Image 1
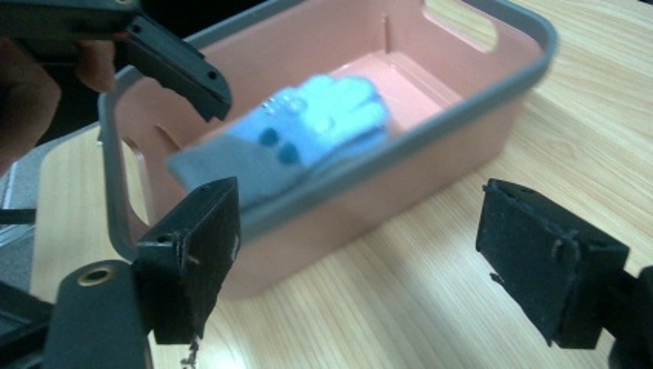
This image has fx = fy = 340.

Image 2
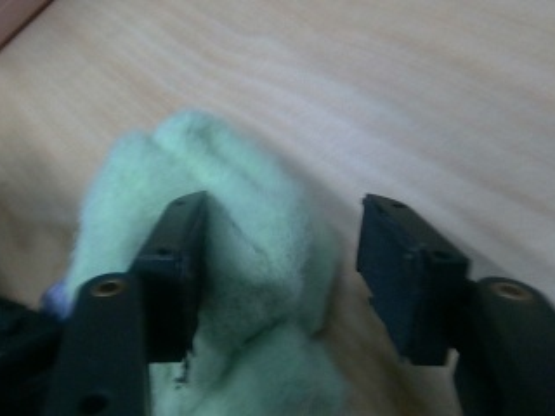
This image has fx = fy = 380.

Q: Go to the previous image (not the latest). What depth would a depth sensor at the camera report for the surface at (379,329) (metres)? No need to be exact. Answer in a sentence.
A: The scene depth at the surface at (379,329) is 0.20 m.
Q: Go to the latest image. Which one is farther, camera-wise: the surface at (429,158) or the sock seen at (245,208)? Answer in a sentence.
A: When the surface at (429,158) and the sock seen at (245,208) are compared by camera distance, the farther is the surface at (429,158).
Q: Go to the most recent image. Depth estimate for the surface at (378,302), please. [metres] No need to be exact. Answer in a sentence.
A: The distance from the camera to the surface at (378,302) is 0.09 m.
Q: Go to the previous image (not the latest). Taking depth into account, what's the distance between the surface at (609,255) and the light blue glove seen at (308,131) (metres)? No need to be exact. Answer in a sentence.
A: Measured point to point, the surface at (609,255) and the light blue glove seen at (308,131) are 0.17 m apart.
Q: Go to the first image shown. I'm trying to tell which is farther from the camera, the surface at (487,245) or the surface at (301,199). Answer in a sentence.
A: Ranking the surface at (487,245) and the surface at (301,199) by depth, the farther comes out as the surface at (301,199).
